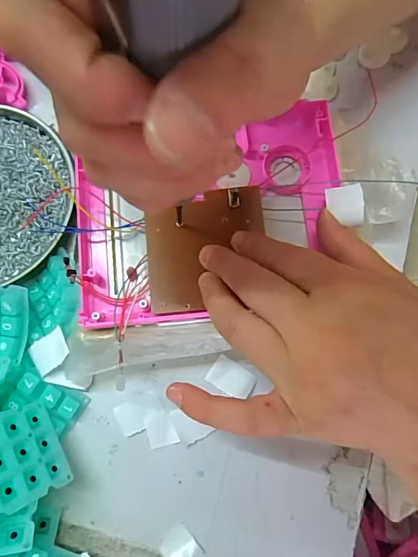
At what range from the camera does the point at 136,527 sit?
24.7 centimetres

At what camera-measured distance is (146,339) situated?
243mm

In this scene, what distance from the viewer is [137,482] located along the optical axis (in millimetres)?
252

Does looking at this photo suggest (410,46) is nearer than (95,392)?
No

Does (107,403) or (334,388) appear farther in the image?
(107,403)

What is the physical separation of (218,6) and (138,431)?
233 millimetres

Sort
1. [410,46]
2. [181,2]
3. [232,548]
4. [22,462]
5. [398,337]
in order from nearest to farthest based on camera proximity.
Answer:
[181,2] < [398,337] < [22,462] < [232,548] < [410,46]

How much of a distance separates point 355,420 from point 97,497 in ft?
0.542

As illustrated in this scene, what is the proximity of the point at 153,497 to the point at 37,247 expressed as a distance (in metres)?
0.181

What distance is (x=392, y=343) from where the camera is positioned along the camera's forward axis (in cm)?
17.7

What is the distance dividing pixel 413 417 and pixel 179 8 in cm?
17.5

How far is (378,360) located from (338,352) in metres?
0.017

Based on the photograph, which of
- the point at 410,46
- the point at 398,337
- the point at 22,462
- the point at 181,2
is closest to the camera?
the point at 181,2

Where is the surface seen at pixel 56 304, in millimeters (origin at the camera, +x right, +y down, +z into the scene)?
(-98, 17, 256)

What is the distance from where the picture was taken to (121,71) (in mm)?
101

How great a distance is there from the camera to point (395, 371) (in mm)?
177

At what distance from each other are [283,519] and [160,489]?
77mm

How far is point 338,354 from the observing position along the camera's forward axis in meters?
0.176

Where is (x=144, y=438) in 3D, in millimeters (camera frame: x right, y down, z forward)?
(-42, 102, 258)

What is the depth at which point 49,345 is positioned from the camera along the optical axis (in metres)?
0.251

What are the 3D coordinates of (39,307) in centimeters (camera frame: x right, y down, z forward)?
(-11.3, 2.0, 26.6)

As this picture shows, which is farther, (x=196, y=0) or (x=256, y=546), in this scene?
(x=256, y=546)

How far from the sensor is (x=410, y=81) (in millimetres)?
329
